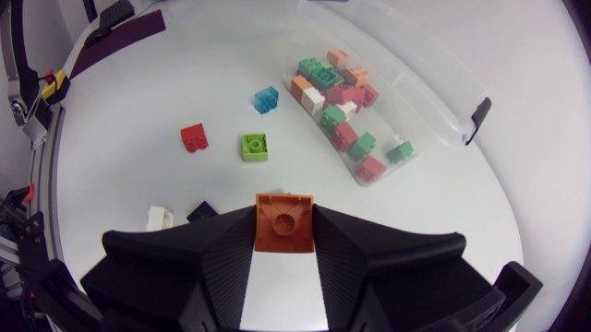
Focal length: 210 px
The camera sees the orange brick at column 283, row 221 at a depth of 10 centimetres.
The camera sees the spot at pixel column 271, row 157 at a depth of 29 centimetres.
The camera sees the spot at pixel column 139, row 190 at a depth of 23 centimetres.
The camera sees the spot at pixel column 448, row 231 at a depth of 26 centimetres.
The camera sees the spot at pixel column 261, row 298 at a depth of 19 centimetres.
The camera sees the spot at pixel column 185, row 88 at a depth of 33 centimetres.
The depth at the spot at pixel column 286, row 255 is 22 centimetres.
The estimated depth of the spot at pixel column 339, row 219 from the camera is 7 centimetres.
